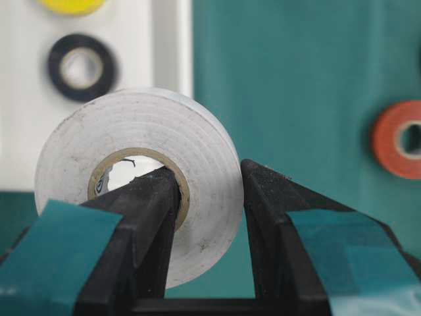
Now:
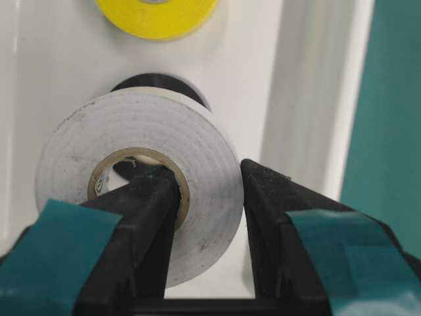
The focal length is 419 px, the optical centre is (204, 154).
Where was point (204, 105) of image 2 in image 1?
[111, 49]
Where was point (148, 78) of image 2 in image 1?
[74, 36]
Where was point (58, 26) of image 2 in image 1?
[18, 14]
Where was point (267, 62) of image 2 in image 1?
[149, 20]
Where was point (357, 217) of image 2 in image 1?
on the gripper
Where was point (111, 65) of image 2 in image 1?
[54, 34]
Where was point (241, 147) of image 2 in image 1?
[141, 75]
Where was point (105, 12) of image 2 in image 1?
[45, 0]
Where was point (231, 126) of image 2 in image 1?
[133, 63]
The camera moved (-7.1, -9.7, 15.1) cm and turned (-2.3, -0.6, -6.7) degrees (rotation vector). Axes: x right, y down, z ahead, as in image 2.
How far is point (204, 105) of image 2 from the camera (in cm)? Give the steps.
Same point in image 1: (111, 49)
Lens distortion: small
Corrected for the turn = (111, 49) rotated by (2.3, 0.6, 6.7) degrees = (129, 21)
Parallax in y = 21 - 105 = -84 px
Pixels from centre = 21 - 154 = -133 px
Depth = (focal length · move down - pixels from centre · move ahead) / parallax = (419 · (-9.7) - (-133) · 15.1) / (-84) = (-4064.3 - (-2008.3)) / (-84) = -2056 / (-84) = 24.5 cm
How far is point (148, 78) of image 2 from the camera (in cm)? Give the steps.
Same point in image 1: (74, 36)
Lens distortion: small
Corrected for the turn = (74, 36) rotated by (2.3, 0.6, 6.7) degrees = (93, 4)
Parallax in y = 4 - 78 = -74 px
Pixels from centre = 4 - 154 = -150 px
Depth = (focal length · move down - pixels from centre · move ahead) / parallax = (419 · (-9.7) - (-150) · 15.1) / (-74) = (-4064.3 - (-2265)) / (-74) = -1799.3 / (-74) = 24.3 cm
